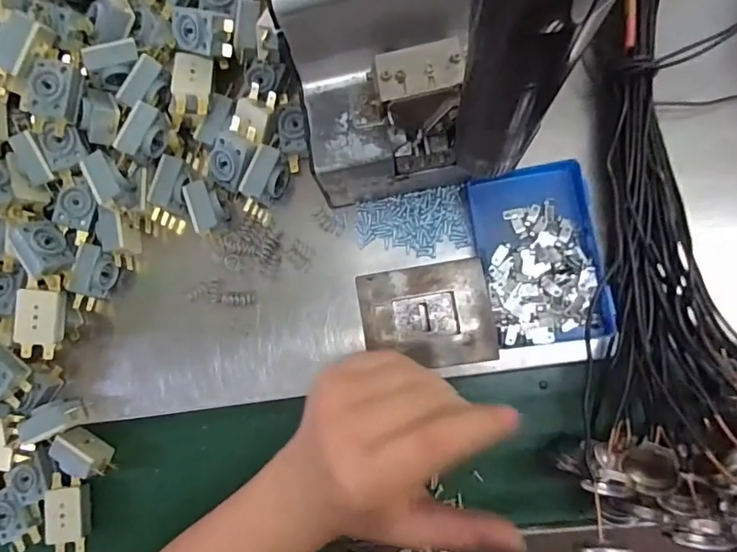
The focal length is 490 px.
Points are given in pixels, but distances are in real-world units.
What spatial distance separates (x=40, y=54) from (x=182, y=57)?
0.301 feet

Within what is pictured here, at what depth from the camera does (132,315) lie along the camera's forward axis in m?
0.368

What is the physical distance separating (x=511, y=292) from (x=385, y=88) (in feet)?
0.511

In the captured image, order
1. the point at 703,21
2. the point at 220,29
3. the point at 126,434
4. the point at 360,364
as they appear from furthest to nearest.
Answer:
the point at 703,21 → the point at 126,434 → the point at 220,29 → the point at 360,364

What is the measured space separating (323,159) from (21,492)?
33.9 centimetres

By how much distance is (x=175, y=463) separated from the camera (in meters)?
0.350

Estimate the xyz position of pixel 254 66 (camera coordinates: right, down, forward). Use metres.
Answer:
(-0.084, -0.153, 0.354)

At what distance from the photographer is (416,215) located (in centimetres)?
34.4

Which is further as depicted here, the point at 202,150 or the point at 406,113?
the point at 202,150

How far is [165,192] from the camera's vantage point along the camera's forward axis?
1.129ft

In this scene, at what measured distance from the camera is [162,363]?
35.2 centimetres

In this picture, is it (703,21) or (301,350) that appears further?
(703,21)

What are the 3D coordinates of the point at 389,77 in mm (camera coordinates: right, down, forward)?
(10, -101, 252)

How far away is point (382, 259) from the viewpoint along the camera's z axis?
0.343 meters

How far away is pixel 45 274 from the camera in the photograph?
317 mm

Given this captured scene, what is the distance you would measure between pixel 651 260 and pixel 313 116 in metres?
0.215

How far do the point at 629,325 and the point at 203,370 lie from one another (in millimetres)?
278

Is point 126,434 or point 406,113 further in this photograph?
point 126,434

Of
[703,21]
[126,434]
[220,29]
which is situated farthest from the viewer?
[703,21]

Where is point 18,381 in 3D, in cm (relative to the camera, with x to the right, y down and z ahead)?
(-24.6, 7.4, 32.3)

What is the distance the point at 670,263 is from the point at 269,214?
259 mm

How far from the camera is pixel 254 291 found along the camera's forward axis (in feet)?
1.133

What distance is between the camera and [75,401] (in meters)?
0.342
